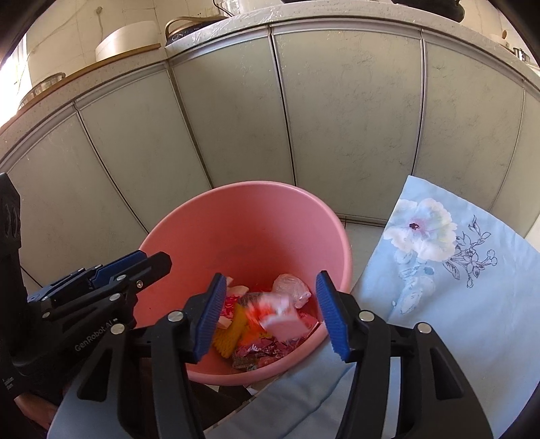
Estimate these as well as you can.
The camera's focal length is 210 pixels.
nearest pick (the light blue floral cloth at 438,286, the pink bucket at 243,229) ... light blue floral cloth
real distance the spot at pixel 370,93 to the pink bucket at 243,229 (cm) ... 46.9
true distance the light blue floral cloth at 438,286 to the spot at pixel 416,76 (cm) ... 51.5
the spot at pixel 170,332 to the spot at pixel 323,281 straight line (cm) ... 7.9
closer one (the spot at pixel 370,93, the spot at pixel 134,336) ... spot at pixel 134,336
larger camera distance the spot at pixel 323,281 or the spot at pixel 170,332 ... spot at pixel 323,281
